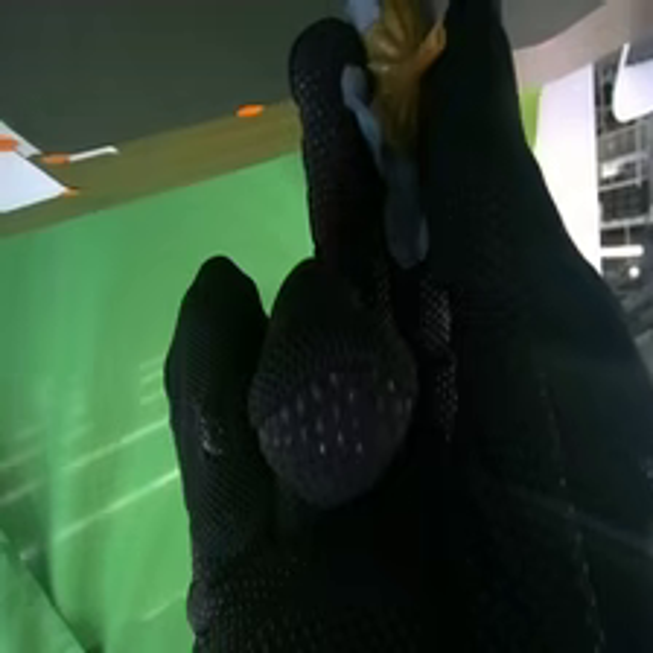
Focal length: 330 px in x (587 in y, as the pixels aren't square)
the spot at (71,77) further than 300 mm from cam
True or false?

False

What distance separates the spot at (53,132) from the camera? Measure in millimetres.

Its depth is about 159 mm.

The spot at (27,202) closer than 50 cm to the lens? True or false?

True

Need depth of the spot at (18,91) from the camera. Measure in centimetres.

Roughly 13.4 cm.

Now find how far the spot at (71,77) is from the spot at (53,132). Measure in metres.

It's about 0.037 m.

